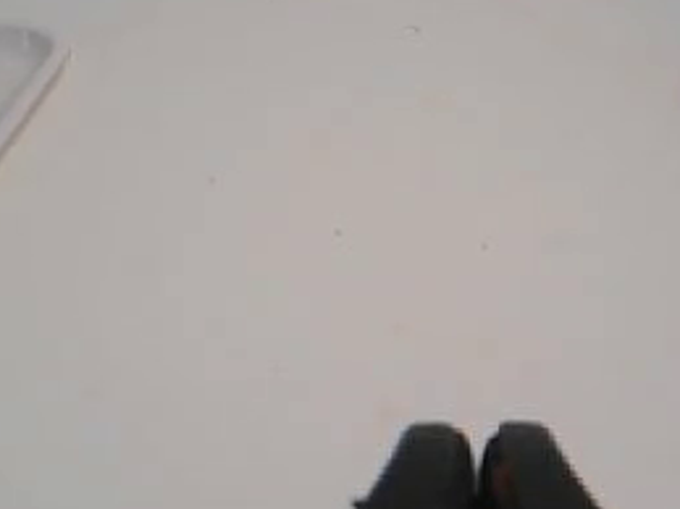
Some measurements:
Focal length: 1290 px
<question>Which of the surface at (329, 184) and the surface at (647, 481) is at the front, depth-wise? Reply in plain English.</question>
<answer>For the surface at (329, 184) versus the surface at (647, 481), closer to the camera is the surface at (647, 481).</answer>
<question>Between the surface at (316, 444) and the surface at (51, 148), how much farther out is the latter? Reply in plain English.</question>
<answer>The difference in camera distance, the surface at (51, 148) minus the surface at (316, 444), is 5.8 in.</answer>
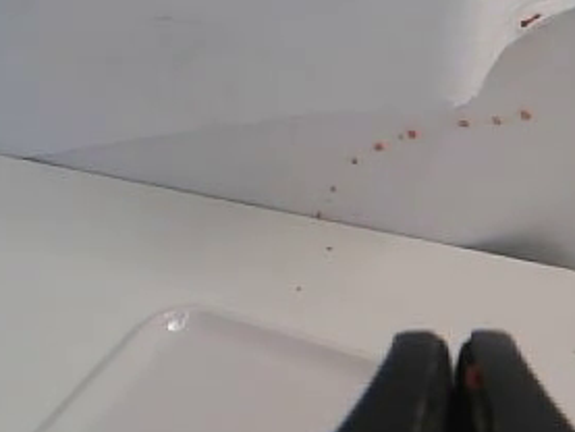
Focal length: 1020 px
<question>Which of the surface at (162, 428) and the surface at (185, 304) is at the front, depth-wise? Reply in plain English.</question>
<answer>For the surface at (162, 428) versus the surface at (185, 304), closer to the camera is the surface at (162, 428).</answer>
